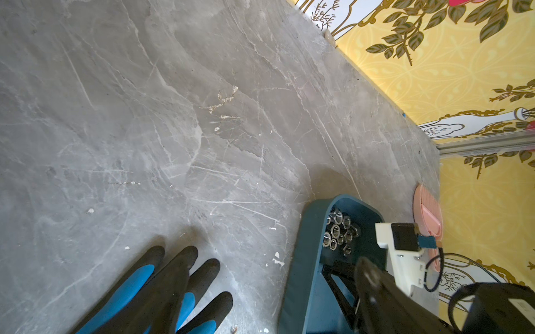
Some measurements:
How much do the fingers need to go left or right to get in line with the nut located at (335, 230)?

right: 12.5 cm

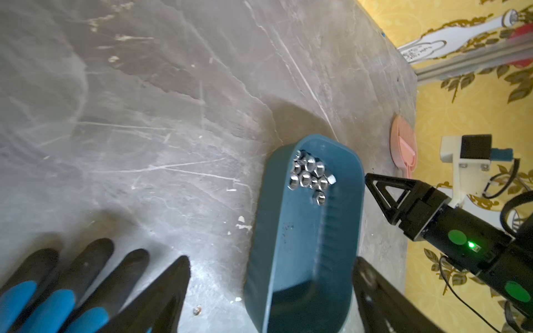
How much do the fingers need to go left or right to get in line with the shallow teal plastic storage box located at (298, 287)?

right: 4.9 cm

